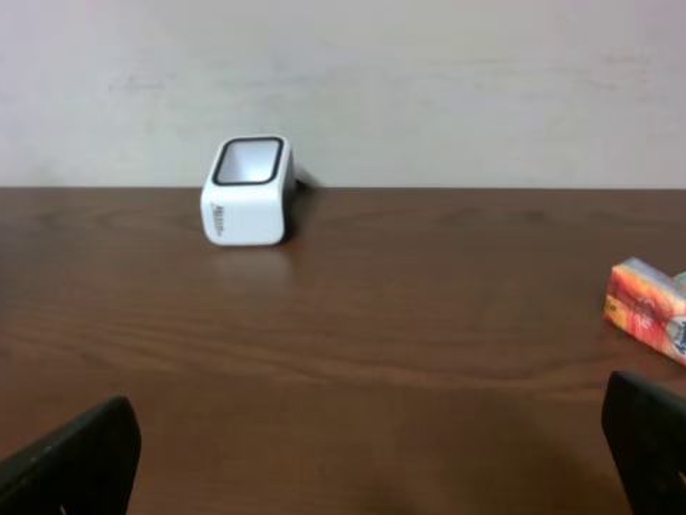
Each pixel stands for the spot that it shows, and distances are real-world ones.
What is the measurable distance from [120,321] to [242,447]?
0.619 feet

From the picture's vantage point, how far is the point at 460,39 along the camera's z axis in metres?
0.513

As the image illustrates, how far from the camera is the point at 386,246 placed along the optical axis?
488 mm

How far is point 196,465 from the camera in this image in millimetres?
280

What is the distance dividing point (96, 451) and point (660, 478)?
0.323ft

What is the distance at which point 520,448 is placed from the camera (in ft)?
0.893

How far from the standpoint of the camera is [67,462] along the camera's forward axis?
0.074m

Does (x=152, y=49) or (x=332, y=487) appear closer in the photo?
(x=332, y=487)

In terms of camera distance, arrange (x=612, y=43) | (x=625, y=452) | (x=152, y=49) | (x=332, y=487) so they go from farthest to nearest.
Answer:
(x=152, y=49)
(x=612, y=43)
(x=332, y=487)
(x=625, y=452)

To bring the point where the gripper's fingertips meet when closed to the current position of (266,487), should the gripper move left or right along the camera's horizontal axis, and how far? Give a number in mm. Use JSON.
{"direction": "left", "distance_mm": 46}

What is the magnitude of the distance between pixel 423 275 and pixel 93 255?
360 mm

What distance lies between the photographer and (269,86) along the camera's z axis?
1.872 ft

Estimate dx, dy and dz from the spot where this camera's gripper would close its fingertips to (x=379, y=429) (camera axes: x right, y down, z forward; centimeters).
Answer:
(2.1, 7.4, 19.7)

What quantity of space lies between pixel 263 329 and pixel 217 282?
9.2 centimetres

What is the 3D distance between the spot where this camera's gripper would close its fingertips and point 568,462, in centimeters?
22.6

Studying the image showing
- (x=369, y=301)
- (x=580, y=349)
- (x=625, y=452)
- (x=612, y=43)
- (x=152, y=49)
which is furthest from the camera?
(x=152, y=49)

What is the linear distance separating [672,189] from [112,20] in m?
0.714

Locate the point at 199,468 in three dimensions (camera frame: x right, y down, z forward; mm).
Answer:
(-86, 126, 279)

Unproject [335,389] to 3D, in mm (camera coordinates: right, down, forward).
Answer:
(-5, 92, 324)

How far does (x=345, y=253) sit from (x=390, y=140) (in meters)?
0.185

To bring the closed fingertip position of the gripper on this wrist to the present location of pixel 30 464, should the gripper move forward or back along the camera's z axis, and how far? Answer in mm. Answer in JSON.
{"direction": "back", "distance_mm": 27}

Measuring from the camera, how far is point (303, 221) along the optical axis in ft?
1.806

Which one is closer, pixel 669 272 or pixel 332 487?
pixel 332 487

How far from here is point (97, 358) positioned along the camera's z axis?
369 mm

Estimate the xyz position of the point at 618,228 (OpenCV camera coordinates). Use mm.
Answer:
(295, -31, 486)

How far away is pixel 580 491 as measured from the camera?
24.6 centimetres
